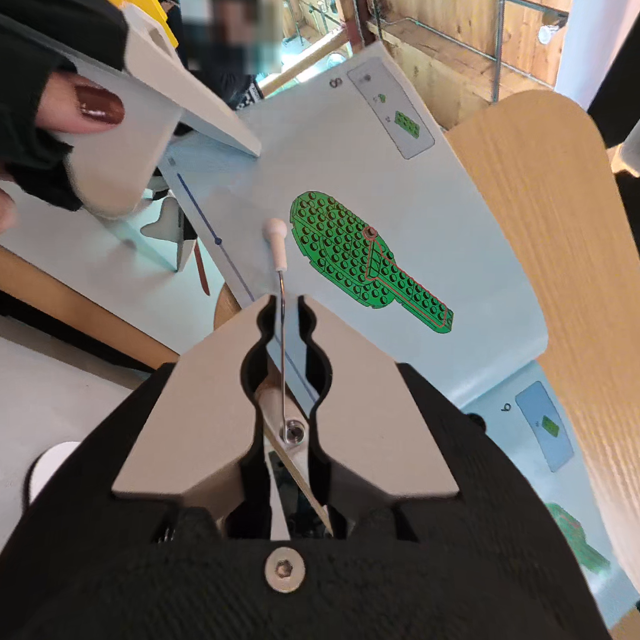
Q: Nearer to camera: the surface at x=531, y=381, or the surface at x=286, y=374? Tell me briefly.
A: The surface at x=286, y=374.
Q: Who is nearer to the camera, the surface at x=606, y=9 or the surface at x=243, y=481? Tell me briefly.
A: The surface at x=243, y=481.
Q: the surface at x=526, y=66 vs the surface at x=54, y=336, which is further away
Tell me briefly.
A: Farther: the surface at x=526, y=66
Q: what is distance of the surface at x=504, y=255 to the camera
Tell me briefly.
A: Roughly 7.0 inches.
Q: Now find how far the surface at x=243, y=481 is from the surface at x=526, y=66. Tell me briefly.
A: About 180.8 inches, straight-line.
